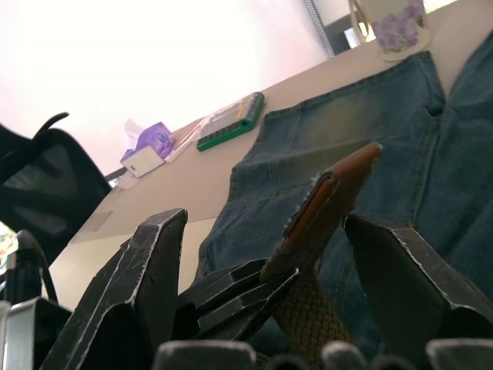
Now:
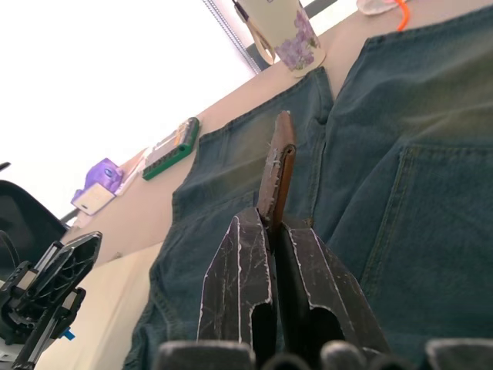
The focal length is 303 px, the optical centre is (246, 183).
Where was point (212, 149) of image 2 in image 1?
[279, 129]
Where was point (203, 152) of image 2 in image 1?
[269, 130]
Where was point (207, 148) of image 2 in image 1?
[273, 127]
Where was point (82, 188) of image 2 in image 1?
[134, 149]
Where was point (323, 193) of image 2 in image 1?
[433, 195]
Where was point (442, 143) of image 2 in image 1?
out of view
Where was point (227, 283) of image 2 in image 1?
on the gripper
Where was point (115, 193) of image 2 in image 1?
[164, 159]
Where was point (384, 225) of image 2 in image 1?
out of view
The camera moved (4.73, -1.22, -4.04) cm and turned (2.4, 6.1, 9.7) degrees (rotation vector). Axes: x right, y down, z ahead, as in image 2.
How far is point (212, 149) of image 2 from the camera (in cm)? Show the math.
Same point in image 1: (279, 129)
Lens distortion: small
Corrected for the turn = (279, 129) rotated by (-2.4, -6.1, -9.7) degrees = (238, 140)
Parallax in x = 238 - 212 = 26 px
Pixels from centre = 238 - 246 = -8 px
Depth = (focal length * move right - pixels from centre * move ahead) / parallax = (303 * 4.73 - (-8) * (-4.04)) / 26 = (1433.19 - 32.32) / 26 = 1400.87 / 26 = 53.9 cm
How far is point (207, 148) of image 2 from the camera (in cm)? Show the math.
Same point in image 1: (273, 127)
Lens distortion: small
Corrected for the turn = (273, 127) rotated by (-2.4, -6.1, -9.7) degrees = (232, 139)
Parallax in x = 232 - 207 = 25 px
Pixels from centre = 232 - 246 = -14 px
Depth = (focal length * move right - pixels from centre * move ahead) / parallax = (303 * 4.73 - (-14) * (-4.04)) / 25 = (1433.19 - 56.56) / 25 = 1376.63 / 25 = 55.1 cm
